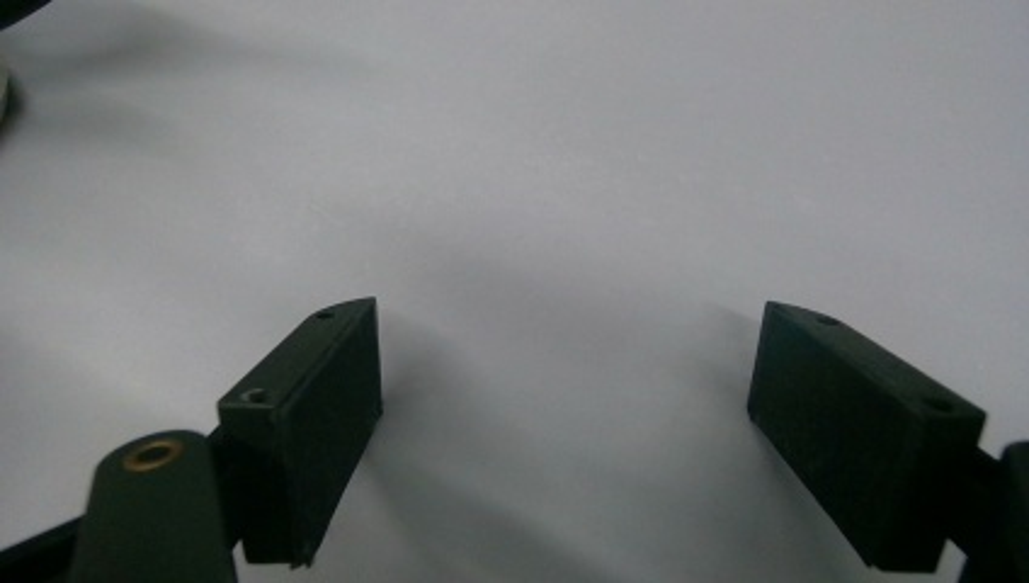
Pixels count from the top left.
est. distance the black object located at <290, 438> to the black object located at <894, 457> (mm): 81
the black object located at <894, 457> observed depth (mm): 71
